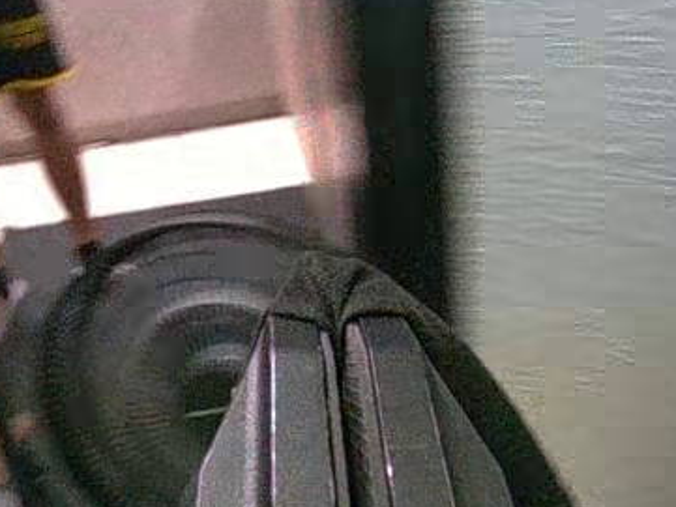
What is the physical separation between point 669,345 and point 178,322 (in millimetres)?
404

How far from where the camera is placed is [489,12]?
264 mm

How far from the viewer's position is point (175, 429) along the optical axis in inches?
26.15

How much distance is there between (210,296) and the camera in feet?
2.085

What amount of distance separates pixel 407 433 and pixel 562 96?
236mm

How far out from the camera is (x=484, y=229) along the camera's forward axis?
1.028ft

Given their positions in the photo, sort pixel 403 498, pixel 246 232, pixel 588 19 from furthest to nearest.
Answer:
pixel 246 232
pixel 588 19
pixel 403 498

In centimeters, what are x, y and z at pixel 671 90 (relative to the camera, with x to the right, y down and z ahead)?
(12.3, -6.1, 29.3)

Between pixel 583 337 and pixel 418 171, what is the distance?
114 mm

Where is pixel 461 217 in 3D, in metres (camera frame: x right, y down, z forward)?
(0.049, -0.015, 0.310)

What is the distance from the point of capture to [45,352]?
2.143 ft

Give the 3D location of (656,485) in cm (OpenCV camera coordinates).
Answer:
(15.7, 11.5, 40.5)

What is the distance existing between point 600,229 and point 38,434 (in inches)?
20.99

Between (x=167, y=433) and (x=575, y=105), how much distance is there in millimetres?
493

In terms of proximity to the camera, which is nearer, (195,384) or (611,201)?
(611,201)

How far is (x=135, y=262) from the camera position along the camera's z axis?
0.634 m

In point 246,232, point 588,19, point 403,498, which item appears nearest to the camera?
point 403,498

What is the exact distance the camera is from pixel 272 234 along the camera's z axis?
601mm

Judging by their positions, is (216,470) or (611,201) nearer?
(216,470)

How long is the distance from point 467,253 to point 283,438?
250 millimetres

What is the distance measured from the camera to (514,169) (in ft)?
0.985

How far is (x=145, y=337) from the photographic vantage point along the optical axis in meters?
0.651

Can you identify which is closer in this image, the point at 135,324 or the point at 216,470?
the point at 216,470
